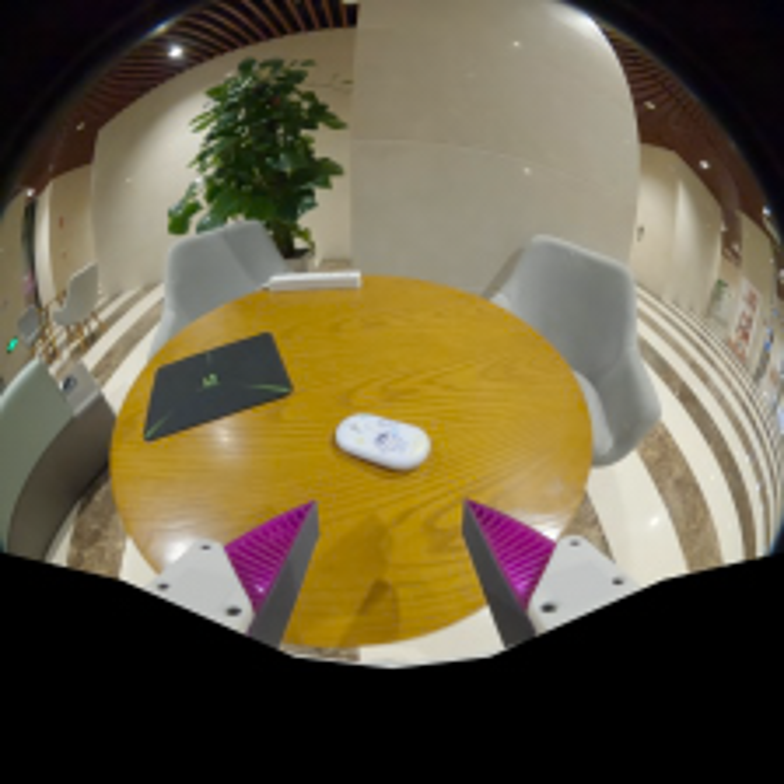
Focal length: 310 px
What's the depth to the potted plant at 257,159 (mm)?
1128 millimeters
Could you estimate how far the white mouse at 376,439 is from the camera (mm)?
328 millimeters
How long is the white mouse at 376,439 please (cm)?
10.4 centimeters
